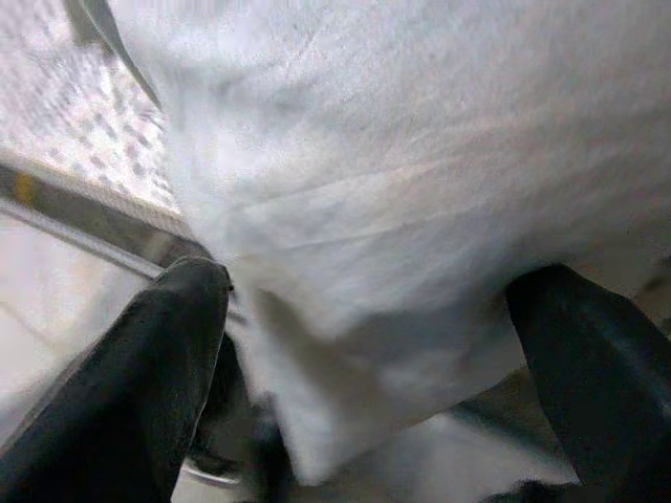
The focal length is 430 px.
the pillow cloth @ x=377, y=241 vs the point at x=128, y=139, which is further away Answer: point at x=128, y=139
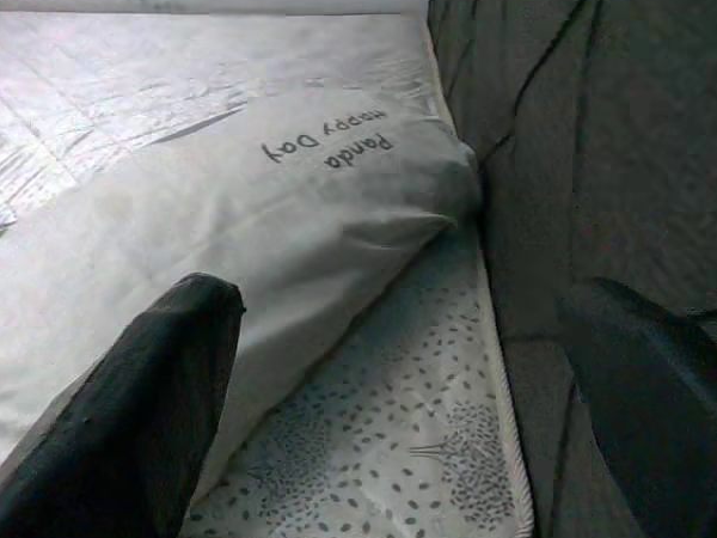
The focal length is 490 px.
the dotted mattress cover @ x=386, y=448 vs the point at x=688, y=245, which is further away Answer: dotted mattress cover @ x=386, y=448
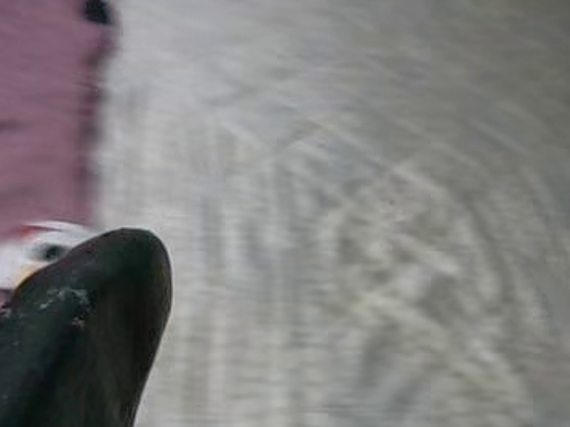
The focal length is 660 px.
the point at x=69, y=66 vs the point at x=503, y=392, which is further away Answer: point at x=69, y=66
